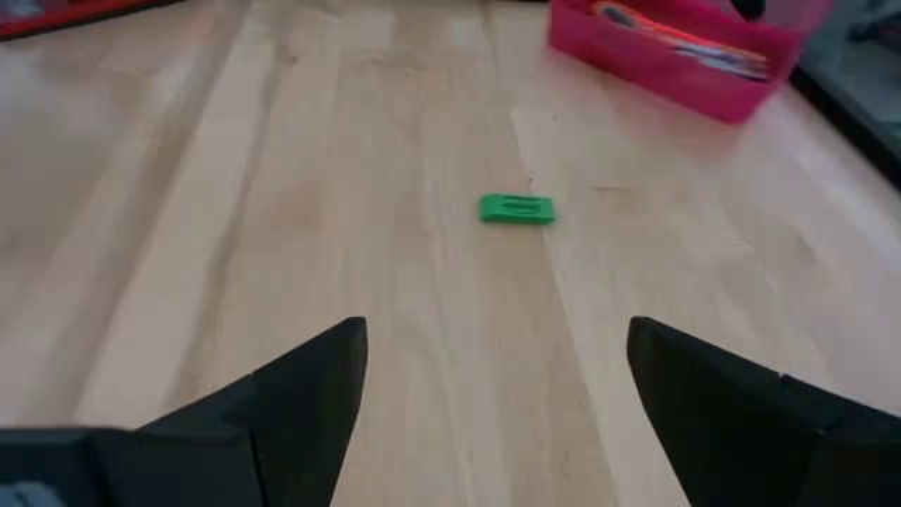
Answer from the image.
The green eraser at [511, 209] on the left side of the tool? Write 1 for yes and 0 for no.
0
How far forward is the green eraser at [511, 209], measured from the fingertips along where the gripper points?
Roughly 19.1 cm ahead of the tips.
